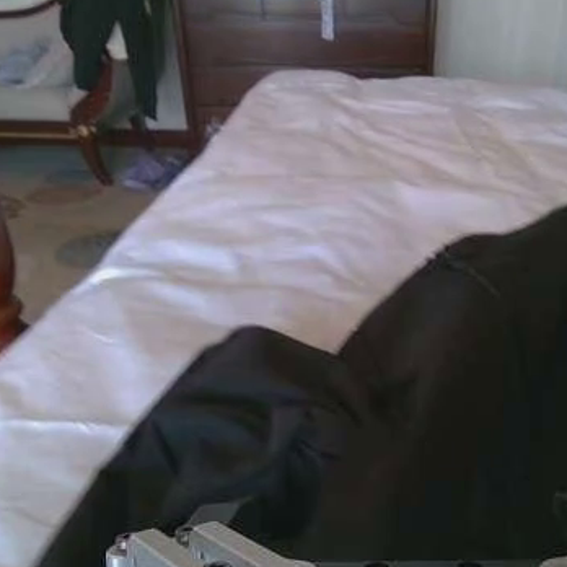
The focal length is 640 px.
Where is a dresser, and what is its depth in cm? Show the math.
Location: (248, 17)
Edges: (180, 52), (432, 52)
Apparent size = 432 - 180 = 252 px
True size: about 113.7 cm
Depth = focal length * true size / apparent size = 640 * 113.7 / 252 = 288.8 cm
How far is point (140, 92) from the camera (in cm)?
263.2
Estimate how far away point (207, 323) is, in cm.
49.5
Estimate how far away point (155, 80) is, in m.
2.65
